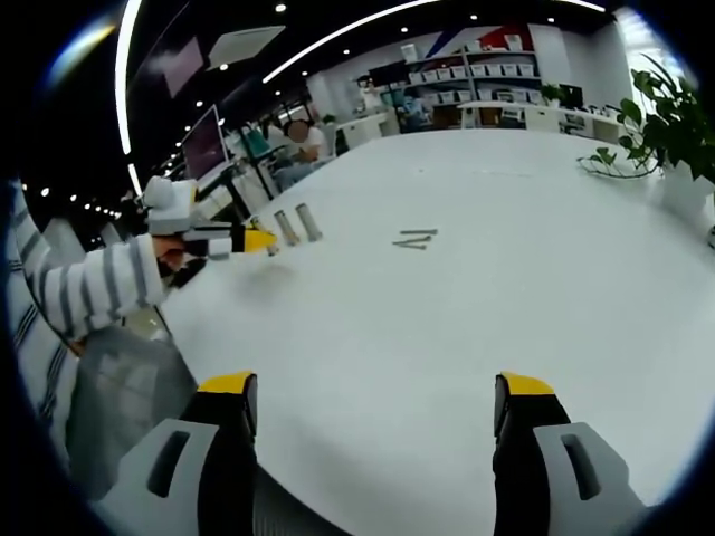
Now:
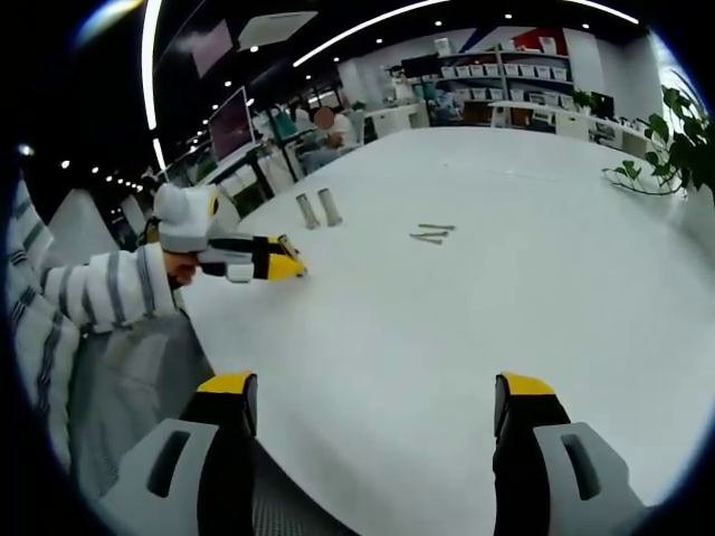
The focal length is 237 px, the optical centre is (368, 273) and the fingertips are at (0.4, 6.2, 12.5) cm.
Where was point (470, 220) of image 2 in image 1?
[451, 222]
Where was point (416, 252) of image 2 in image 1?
[400, 259]
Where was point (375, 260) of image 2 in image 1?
[360, 271]
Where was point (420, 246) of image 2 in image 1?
[404, 253]
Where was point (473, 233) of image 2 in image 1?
[455, 235]
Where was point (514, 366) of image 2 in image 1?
[511, 367]
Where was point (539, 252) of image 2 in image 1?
[523, 247]
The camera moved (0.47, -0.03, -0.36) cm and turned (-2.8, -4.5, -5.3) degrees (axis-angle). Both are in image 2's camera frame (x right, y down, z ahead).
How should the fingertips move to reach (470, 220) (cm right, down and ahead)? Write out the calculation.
Same point in image 1: (451, 222)
Lens distortion: small
Corrected for the turn = (451, 222) rotated by (2.8, 4.5, 5.3) degrees = (479, 217)
Disparity in x = 479 - 470 = 9 px, too small to triangulate
Estimated depth ≈ 30.4 cm
Right of the camera ≈ 14.3 cm
Down from the camera ≈ -7.3 cm
Offset = (right, down, depth) - fingertips = (14.3, -7.3, 30.4) - (0.4, 6.2, 12.5) = (13.9, -13.5, 17.9) cm
Between the fingers? no
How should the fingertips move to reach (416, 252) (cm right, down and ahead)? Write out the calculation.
Same point in image 1: (400, 259)
Lens distortion: small
Corrected for the turn = (400, 259) rotated by (2.8, 4.5, 5.3) degrees = (421, 251)
Disparity in x = 421 - 416 = 5 px, too small to triangulate
Estimated depth ≈ 28.6 cm
Right of the camera = (x - centre x) × depth / focal length = (416 - 368) × 28.6 / 237 = 5.8 cm
Down from the camera = (y - centre y) × depth / focal length = (252 - 273) × 28.6 / 237 = -2.5 cm
Offset = (right, down, depth) - fingertips = (5.8, -2.5, 28.6) - (0.4, 6.2, 12.5) = (5.4, -8.7, 16.1) cm
Between the fingers? no
